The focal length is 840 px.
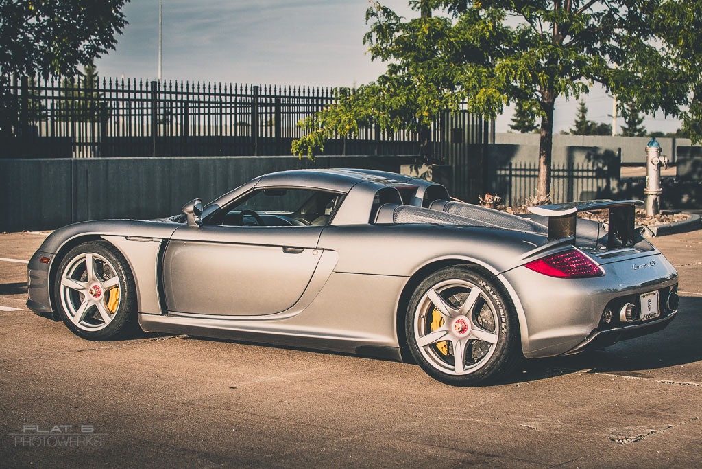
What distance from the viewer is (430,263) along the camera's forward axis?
5086 mm

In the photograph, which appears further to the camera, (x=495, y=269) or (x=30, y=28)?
(x=30, y=28)

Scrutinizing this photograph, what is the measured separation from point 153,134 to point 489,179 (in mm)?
8510

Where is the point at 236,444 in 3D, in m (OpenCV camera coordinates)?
(-0.54, 0.99, 3.96)

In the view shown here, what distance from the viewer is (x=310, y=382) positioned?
512cm

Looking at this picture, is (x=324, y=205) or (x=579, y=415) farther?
(x=324, y=205)

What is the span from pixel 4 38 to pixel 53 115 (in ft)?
27.1

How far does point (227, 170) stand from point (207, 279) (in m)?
13.0

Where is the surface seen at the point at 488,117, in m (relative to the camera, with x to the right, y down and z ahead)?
(2.79, -2.38, 17.09)

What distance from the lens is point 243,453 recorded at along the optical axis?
3.83 meters

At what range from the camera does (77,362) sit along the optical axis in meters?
5.50

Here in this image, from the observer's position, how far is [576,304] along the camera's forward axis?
15.7 feet

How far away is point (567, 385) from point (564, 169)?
17.4 metres

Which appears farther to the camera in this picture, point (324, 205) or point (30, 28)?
point (30, 28)

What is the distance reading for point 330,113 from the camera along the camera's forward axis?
59.1ft

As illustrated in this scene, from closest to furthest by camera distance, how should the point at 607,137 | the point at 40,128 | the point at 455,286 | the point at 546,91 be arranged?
1. the point at 455,286
2. the point at 40,128
3. the point at 546,91
4. the point at 607,137

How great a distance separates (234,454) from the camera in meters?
3.82

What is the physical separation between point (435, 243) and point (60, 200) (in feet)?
40.4

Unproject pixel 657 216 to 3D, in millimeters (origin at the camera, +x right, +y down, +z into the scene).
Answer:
(6356, -369, 17438)

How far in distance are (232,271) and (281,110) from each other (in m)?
14.4

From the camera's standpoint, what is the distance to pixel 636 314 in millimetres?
5070

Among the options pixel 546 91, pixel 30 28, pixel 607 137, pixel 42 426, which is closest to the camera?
pixel 42 426

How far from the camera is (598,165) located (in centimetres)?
2198
